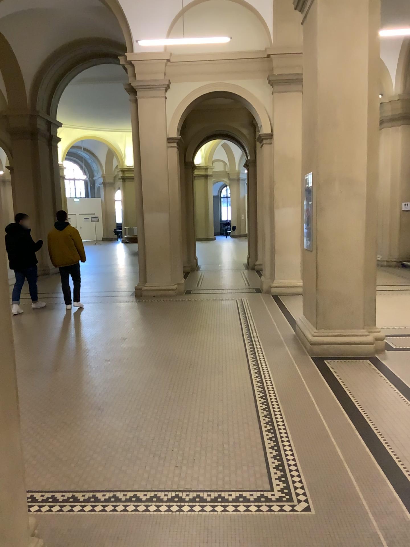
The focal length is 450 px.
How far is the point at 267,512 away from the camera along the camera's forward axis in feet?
8.11

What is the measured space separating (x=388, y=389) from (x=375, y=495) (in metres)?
1.66

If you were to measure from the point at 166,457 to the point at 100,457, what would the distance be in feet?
1.48

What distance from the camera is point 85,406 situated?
388 centimetres

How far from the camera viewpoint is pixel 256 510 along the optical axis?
98.1 inches

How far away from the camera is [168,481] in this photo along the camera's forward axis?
279 centimetres

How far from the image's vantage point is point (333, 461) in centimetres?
294

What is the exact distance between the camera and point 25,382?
4.44 m

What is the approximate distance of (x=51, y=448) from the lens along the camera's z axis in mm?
3193

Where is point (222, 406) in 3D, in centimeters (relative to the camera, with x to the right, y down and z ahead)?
(15, 117, 383)

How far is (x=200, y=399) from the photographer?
3979mm

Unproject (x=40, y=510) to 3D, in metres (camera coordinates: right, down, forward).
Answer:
(-0.92, 1.37, 2.55)

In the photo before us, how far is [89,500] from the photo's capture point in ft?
8.59

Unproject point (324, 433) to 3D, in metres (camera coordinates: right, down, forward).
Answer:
(0.88, 1.21, 3.31)
